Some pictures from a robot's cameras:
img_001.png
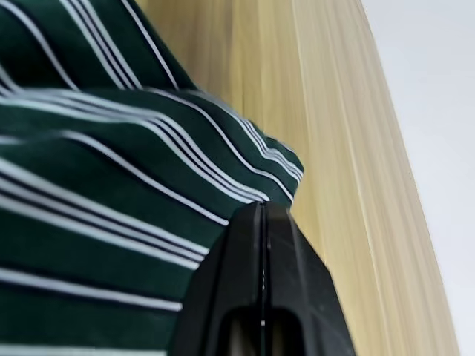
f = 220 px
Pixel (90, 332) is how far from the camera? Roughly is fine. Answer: Roughly 9 cm.
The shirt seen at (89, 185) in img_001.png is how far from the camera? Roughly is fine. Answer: Looks like 10 cm.
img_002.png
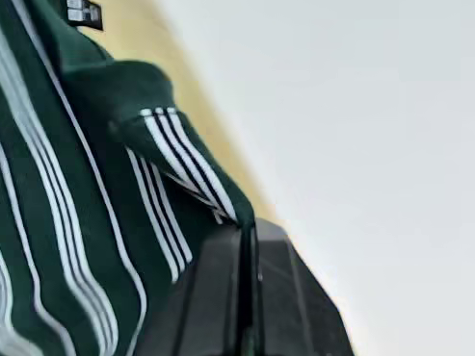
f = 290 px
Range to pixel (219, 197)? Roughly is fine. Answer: That's 9 cm.
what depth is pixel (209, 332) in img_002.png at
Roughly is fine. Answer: The camera is 6 cm from pixel (209, 332) in img_002.png.
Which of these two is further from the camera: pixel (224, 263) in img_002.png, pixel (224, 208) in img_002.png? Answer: Looks like pixel (224, 208) in img_002.png.
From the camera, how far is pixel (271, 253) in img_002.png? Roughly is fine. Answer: Depth: 7 cm.
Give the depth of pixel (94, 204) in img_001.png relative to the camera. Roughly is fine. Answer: It's 10 cm away.
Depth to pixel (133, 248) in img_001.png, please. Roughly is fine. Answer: Maybe 11 cm.
